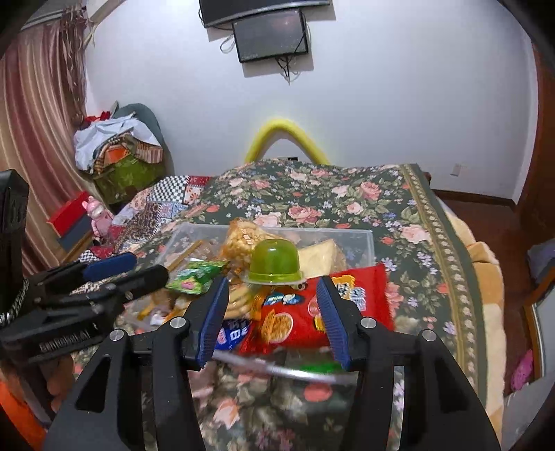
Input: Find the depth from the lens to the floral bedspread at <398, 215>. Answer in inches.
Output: 13.9 in.
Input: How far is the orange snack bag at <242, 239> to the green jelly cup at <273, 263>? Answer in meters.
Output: 0.052 m.
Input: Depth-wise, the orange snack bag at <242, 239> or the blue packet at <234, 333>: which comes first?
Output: The blue packet.
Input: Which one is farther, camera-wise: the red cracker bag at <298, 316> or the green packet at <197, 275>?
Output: The green packet.
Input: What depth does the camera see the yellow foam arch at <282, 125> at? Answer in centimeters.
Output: 120.9 cm.
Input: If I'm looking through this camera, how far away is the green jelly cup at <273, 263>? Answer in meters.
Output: 0.187 m.
